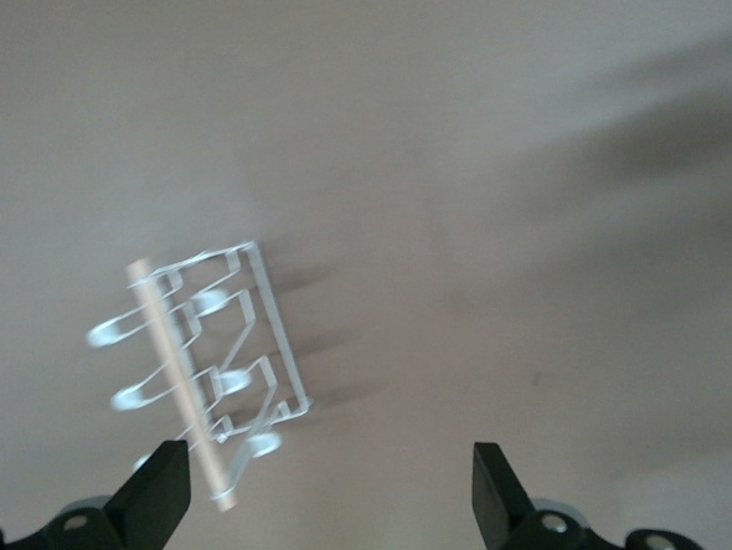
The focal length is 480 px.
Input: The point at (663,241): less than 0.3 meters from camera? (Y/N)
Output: N
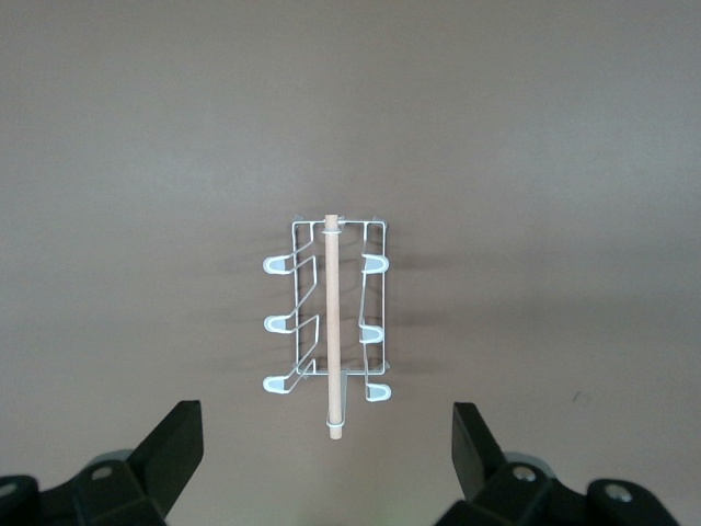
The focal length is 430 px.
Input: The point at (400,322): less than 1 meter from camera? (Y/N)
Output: Y
